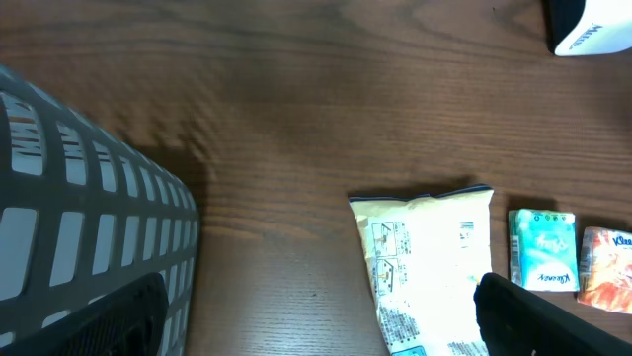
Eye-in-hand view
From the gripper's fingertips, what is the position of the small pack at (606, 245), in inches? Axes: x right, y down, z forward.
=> (10.6, 1.1, 7.8)
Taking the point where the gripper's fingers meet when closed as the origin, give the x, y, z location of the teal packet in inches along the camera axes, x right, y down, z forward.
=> (8.2, 1.7, 7.7)
